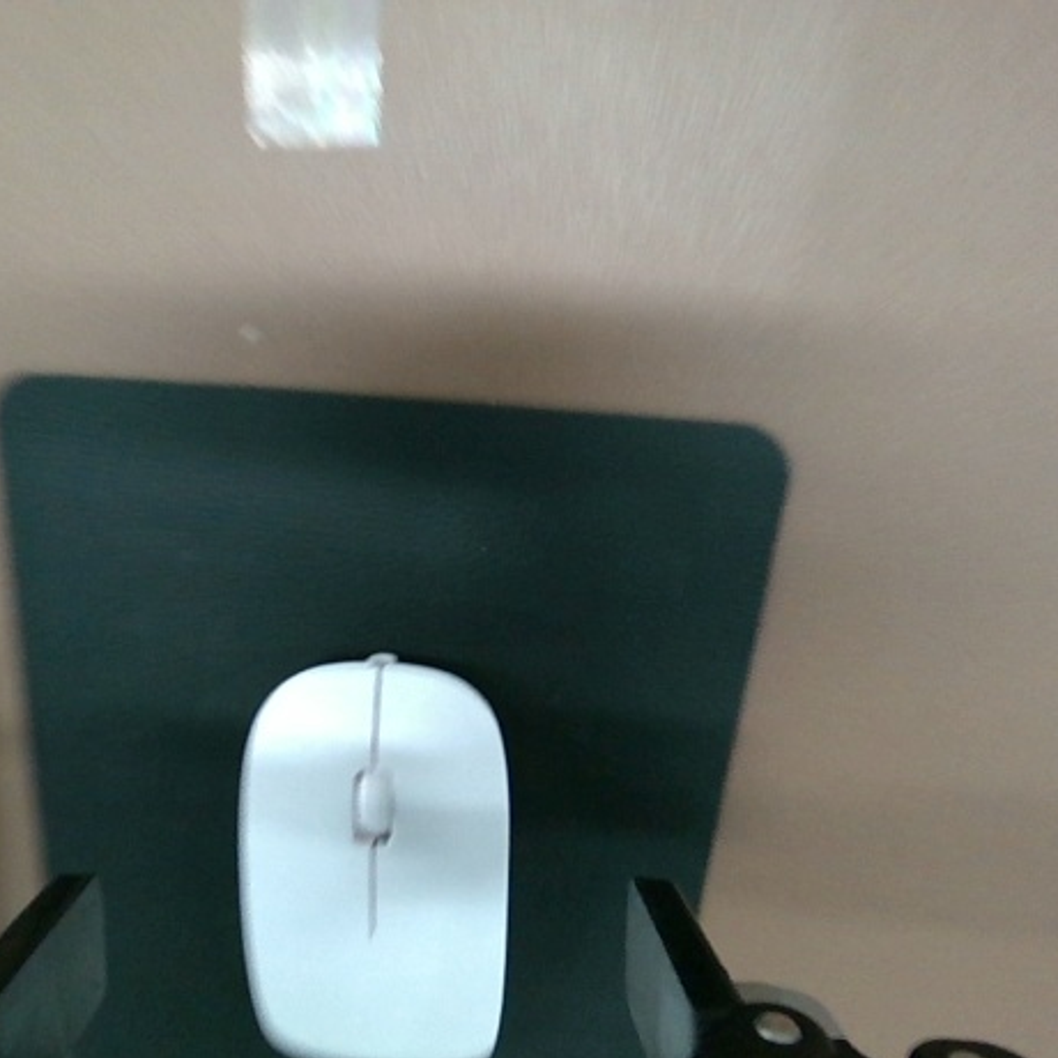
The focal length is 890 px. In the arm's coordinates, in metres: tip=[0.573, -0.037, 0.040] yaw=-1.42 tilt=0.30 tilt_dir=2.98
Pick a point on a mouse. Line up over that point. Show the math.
Mouse: at (373, 799)
Where the gripper would land: (392, 780)
Gap right in the picture ≈ -0.005 m
Gap up in the picture ≈ -0.003 m
Picture right, in the arm's axes = (cos(yaw), sin(yaw)) = (cos(-1.42), sin(-1.42)) = (0.150, -0.989)
Picture up, in the arm's axes = (-sin(yaw), cos(yaw)) = (0.989, 0.150)
Move = gap right × picture right + gap up × picture up = -0.005 × (0.150, -0.989) + (-0.003) × (0.989, 0.150) = (-0.004, 0.004) m
New position = tip + move = (0.573, -0.037) + (-0.004, 0.004) = (0.569, -0.033) m
Distance to move = √((-0.004)² + 0.004²) = 0.006 m
Lined up to begin with (within 0.02 m)? 0.006 < 0.02, so yes
